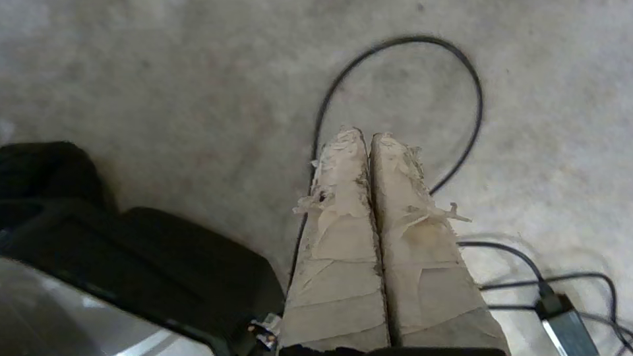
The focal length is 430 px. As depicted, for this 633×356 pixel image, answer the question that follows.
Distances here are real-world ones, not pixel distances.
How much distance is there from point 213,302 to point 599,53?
470 millimetres

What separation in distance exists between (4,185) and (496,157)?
0.522 meters

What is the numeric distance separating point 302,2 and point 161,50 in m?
0.161

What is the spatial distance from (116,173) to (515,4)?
0.493 m

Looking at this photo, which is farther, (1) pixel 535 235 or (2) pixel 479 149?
(1) pixel 535 235

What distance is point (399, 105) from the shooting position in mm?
478

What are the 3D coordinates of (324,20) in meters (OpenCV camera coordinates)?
(0.008, -0.165, 0.443)

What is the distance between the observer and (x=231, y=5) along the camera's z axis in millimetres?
440

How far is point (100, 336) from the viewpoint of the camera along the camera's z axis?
30.8 cm

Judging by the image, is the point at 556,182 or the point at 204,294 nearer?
the point at 204,294

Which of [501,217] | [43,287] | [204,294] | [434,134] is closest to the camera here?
[43,287]

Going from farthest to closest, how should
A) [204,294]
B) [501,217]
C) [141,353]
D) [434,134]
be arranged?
[501,217] > [434,134] > [204,294] > [141,353]

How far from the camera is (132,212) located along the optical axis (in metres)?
0.519

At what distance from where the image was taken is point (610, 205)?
52.6cm

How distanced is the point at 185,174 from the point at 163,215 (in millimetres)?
58

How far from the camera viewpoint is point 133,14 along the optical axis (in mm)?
448

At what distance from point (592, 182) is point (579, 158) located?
0.040 meters

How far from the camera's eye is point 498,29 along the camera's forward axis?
1.446ft

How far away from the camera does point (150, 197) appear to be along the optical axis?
540 mm

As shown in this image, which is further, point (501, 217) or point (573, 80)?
point (501, 217)

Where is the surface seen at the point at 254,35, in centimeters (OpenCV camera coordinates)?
(-6.6, -15.2, 45.2)

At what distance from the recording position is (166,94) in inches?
19.02

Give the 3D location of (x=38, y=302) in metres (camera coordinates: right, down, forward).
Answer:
(-0.188, 0.085, 0.293)
